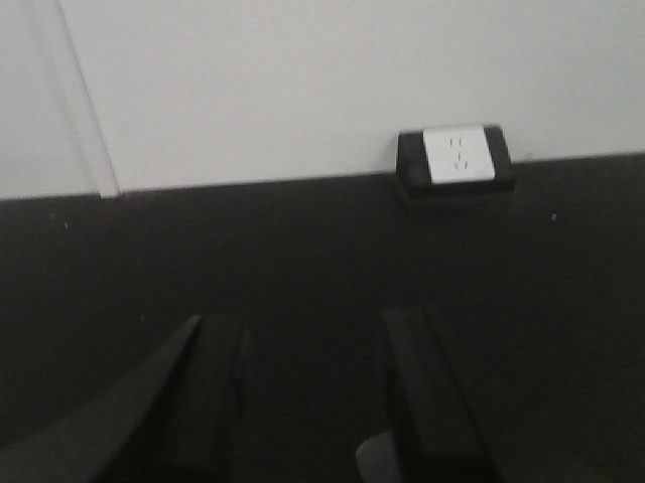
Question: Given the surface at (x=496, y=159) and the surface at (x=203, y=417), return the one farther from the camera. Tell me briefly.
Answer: The surface at (x=496, y=159) is the more distant one.

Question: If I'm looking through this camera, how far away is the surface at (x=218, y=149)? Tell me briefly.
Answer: Roughly 72.6 centimeters from the viewpoint.

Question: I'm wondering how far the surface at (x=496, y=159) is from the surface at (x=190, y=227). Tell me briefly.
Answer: Best guess: 42.8 centimeters.

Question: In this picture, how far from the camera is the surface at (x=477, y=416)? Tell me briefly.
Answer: About 7.9 centimeters.

